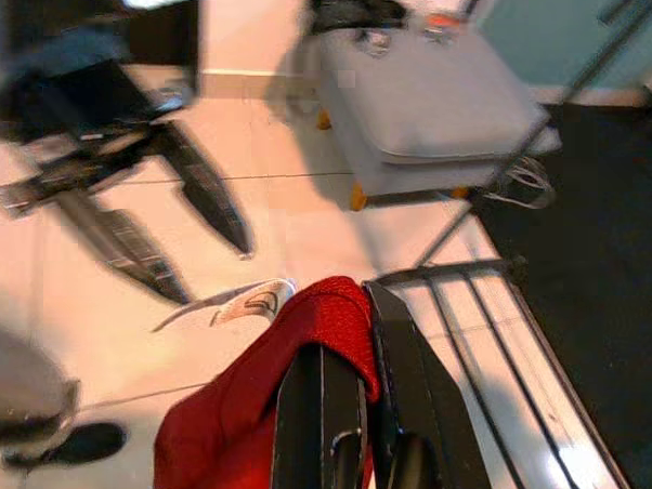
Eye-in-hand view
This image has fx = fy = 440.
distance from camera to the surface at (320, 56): 109.7 cm.
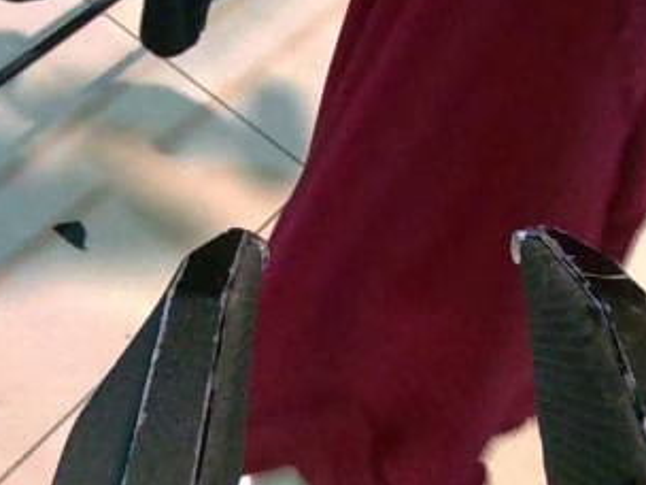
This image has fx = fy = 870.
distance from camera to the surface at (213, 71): 105.4 cm.
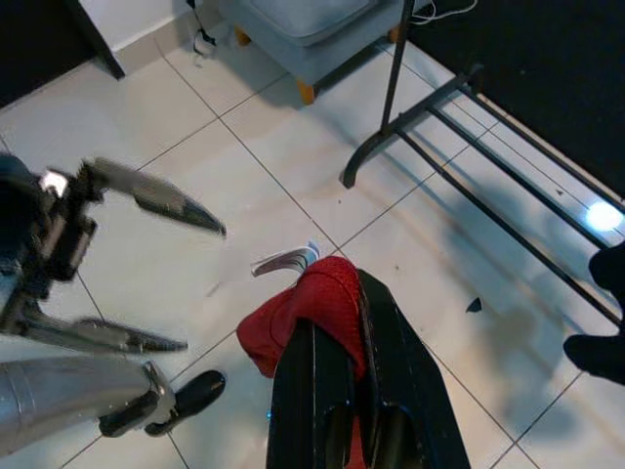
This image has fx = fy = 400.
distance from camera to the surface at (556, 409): 79.4 cm.
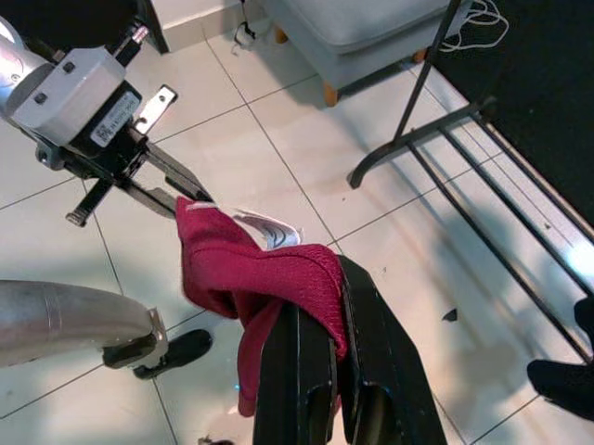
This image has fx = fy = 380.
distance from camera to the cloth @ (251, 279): 8.6 cm.
